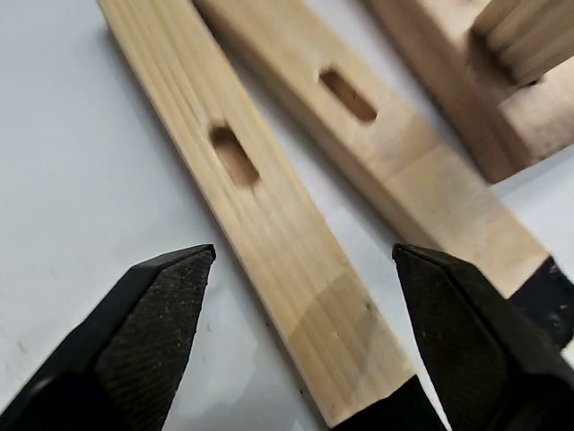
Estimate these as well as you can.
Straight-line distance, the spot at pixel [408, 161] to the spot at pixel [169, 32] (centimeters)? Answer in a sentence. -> The vector from the spot at pixel [408, 161] to the spot at pixel [169, 32] has a length of 12.3 centimetres.
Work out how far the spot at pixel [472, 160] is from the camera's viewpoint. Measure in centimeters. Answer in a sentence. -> The distance between the lens and the spot at pixel [472, 160] is 14.3 centimetres.
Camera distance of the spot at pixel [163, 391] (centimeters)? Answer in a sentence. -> From where the picture was taken, the spot at pixel [163, 391] is about 6.8 centimetres away.
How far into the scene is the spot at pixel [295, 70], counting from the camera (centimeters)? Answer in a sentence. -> From the viewpoint of this photo, the spot at pixel [295, 70] is 12.7 centimetres away.
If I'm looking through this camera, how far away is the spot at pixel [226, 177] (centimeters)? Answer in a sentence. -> The estimated depth of the spot at pixel [226, 177] from the camera is 11.3 centimetres.
